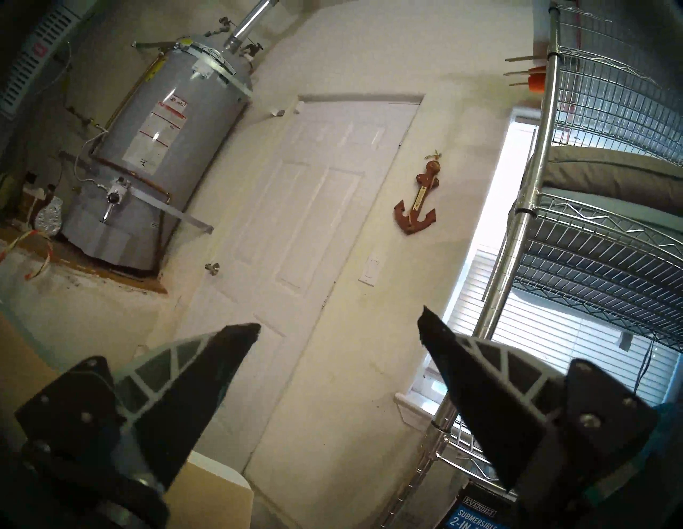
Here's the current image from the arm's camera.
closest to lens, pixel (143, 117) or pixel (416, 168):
Pixel (416, 168).
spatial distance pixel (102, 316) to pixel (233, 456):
982 mm.
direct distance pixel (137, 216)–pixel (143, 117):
548 mm.
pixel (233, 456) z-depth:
998 mm.
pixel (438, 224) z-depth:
922 mm.
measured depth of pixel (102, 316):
1175 mm.
